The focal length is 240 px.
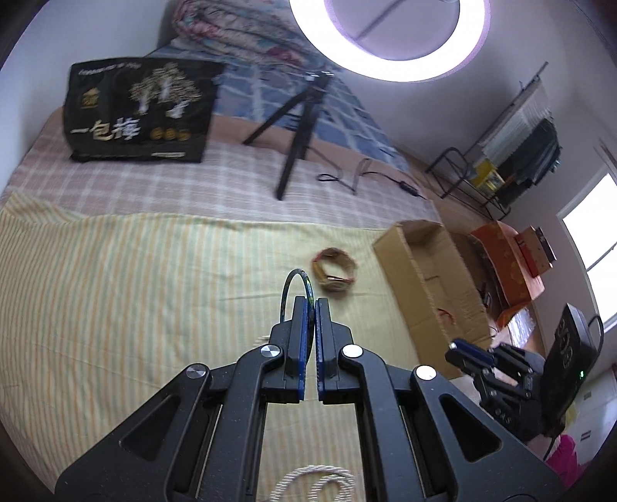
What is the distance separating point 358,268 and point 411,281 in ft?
0.262

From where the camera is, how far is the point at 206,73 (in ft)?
0.729

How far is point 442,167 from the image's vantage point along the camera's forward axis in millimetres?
2005

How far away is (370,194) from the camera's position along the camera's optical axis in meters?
0.478

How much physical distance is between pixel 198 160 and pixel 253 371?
328mm

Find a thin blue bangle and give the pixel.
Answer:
(286, 287)

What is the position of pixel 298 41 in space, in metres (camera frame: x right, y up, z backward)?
(-0.043, 0.823, -0.706)

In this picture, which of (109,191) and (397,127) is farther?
(397,127)

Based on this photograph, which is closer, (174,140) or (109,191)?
(109,191)

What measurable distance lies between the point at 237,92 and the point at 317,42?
40.4 cm

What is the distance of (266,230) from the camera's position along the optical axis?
302 mm

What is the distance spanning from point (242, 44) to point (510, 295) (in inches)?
82.54

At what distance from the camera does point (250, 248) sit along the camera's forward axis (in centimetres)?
27.6

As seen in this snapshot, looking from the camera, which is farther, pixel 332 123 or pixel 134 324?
pixel 332 123

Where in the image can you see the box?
[420,267]

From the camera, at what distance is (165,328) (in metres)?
0.183

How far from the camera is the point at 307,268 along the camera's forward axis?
298 millimetres

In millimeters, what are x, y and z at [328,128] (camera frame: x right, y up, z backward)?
(55, 331, -626)

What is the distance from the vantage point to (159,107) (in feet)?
0.739
